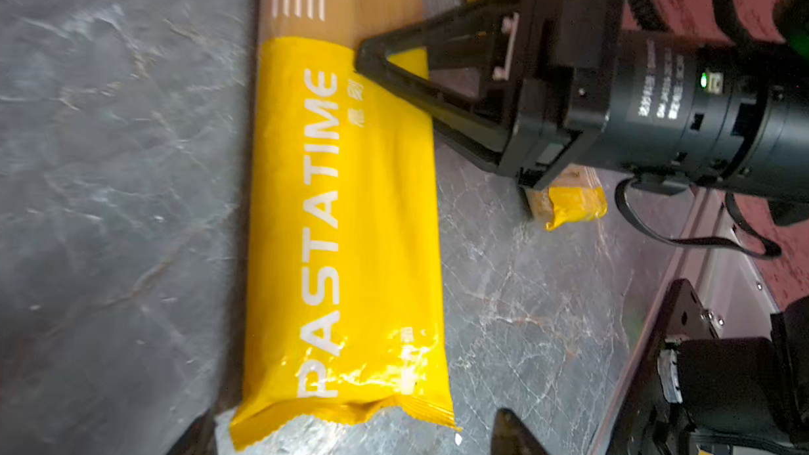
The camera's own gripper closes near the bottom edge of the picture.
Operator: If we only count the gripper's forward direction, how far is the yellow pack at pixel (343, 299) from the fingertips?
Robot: 7.4 centimetres
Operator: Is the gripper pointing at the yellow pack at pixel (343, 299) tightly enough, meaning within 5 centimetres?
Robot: Yes
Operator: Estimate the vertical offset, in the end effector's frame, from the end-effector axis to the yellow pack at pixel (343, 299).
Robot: Down by 2.7 centimetres
